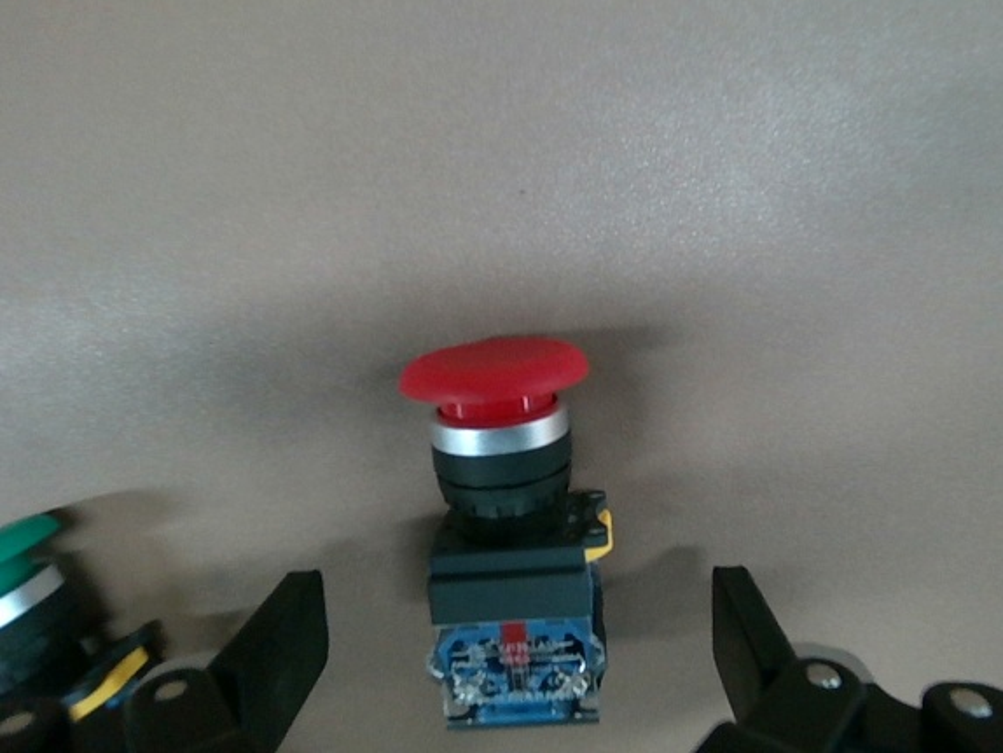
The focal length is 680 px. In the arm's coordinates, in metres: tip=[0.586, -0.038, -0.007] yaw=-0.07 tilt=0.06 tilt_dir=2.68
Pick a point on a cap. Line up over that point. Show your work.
Cap: at (493, 373)
Where the gripper would land: (518, 582)
Error right in the image ≈ -0.002 m
Error up in the image ≈ 0.054 m
Image right, in the arm's axes = (cos(yaw), sin(yaw)) = (cos(-0.07), sin(-0.07)) = (0.998, -0.070)
Image up, in the arm's axes = (-sin(yaw), cos(yaw)) = (0.070, 0.998)
Move = error right * image right + error up * image up = -0.002 * (0.998, -0.070) + 0.054 * (0.070, 0.998) = (0.002, 0.054) m
New position = tip + move = (0.586, -0.038) + (0.002, 0.054) = (0.588, 0.016) m
Distance to move = sqrt(0.002^2 + 0.054^2) = 0.054 m
Lined up before moving (within 0.02 m)? 0.054 >= 0.02, so no
